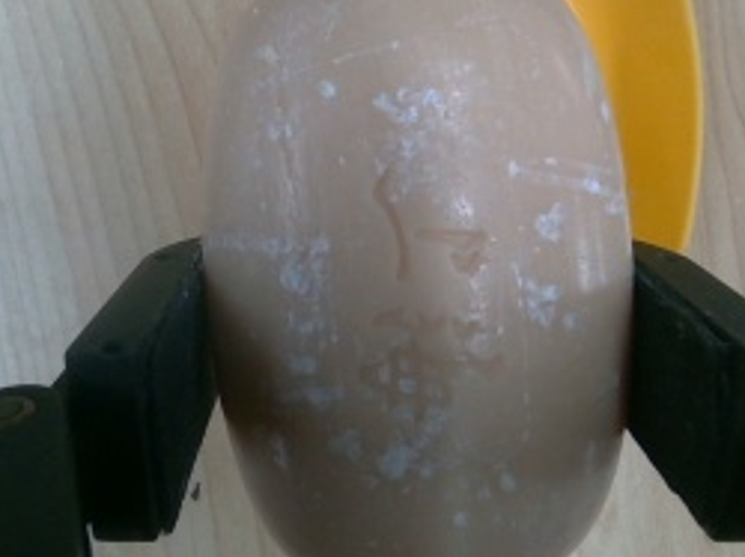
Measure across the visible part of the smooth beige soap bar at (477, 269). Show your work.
True size ≈ 5.1 cm
Edge pixels: (207, 269), (630, 269)
Size in the image = 630 − 207 = 423 px
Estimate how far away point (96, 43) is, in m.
0.181
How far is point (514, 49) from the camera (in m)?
0.069
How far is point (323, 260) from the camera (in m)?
0.068
